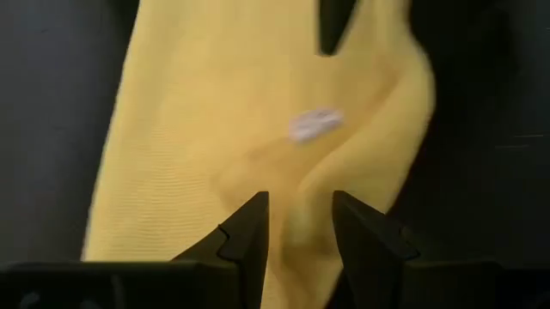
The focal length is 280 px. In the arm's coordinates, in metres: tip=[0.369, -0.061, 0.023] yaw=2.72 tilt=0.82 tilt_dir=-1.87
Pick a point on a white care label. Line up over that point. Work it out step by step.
White care label: pixel (318, 121)
Going straight down, the gripper lands at: (304, 211)
Gap right in the picture ≈ 0.009 m
Gap up in the picture ≈ 0.043 m
Picture right, in the arm's axes = (cos(yaw), sin(yaw)) = (cos(2.72), sin(2.72)) = (-0.912, 0.409)
Picture up, in the arm's axes = (-sin(yaw), cos(yaw)) = (-0.409, -0.912)
Move = gap right × picture right + gap up × picture up = 0.009 × (-0.912, 0.409) + 0.043 × (-0.409, -0.912) = (-0.026, -0.036) m
New position = tip + move = (0.369, -0.061) + (-0.026, -0.036) = (0.343, -0.097) m
Distance to move = √((-0.026)² + (-0.036)²) = 0.044 m
Lined up before moving (within 0.02 m)? 0.044 ≥ 0.02, so no
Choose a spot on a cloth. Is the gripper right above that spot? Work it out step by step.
Cloth: pixel (228, 73)
Going straight down, the gripper lands at: (304, 211)
Gap right in the picture ≈ -0.039 m
Gap up in the picture ≈ 0.083 m
Picture right, in the arm's axes = (cos(yaw), sin(yaw)) = (cos(2.72), sin(2.72)) = (-0.912, 0.409)
Picture up, in the arm's axes = (-sin(yaw), cos(yaw)) = (-0.409, -0.912)
Move = gap right × picture right + gap up × picture up = -0.039 × (-0.912, 0.409) + 0.083 × (-0.409, -0.912) = (0.002, -0.092) m
New position = tip + move = (0.369, -0.061) + (0.002, -0.092) = (0.371, -0.153) m
Distance to move = √(0.002² + (-0.092)²) = 0.092 m
Lined up (within 0.02 m)? 0.092 ≥ 0.02, so no
